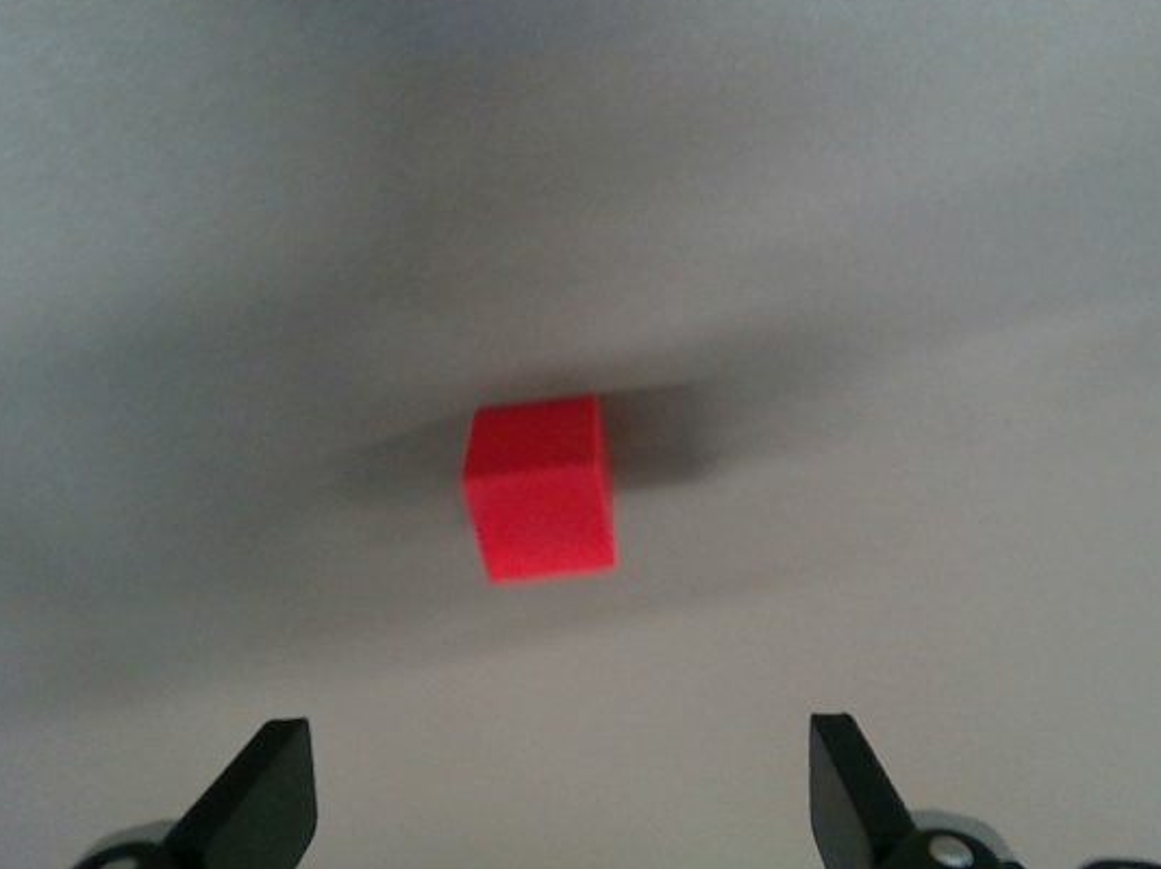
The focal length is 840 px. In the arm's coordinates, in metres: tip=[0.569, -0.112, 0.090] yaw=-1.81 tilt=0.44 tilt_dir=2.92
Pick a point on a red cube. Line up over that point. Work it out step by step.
Red cube: at (538, 489)
Going straight down, the gripper lands at: (571, 533)
Error right in the picture: about -0.007 m
Error up in the picture: about 0.013 m
Picture right, in the arm's axes = (cos(yaw), sin(yaw)) = (cos(-1.81), sin(-1.81)) = (-0.237, -0.972)
Picture up, in the arm's axes = (-sin(yaw), cos(yaw)) = (0.972, -0.237)
Move = error right * picture right + error up * picture up = -0.007 * (-0.237, -0.972) + 0.013 * (0.972, -0.237) = (0.014, 0.004) m
New position = tip + move = (0.569, -0.112) + (0.014, 0.004) = (0.583, -0.108) m
Distance to move = sqrt(0.014^2 + 0.004^2) = 0.015 m
Lined up already (within 0.02 m)? 0.015 < 0.02, so yes
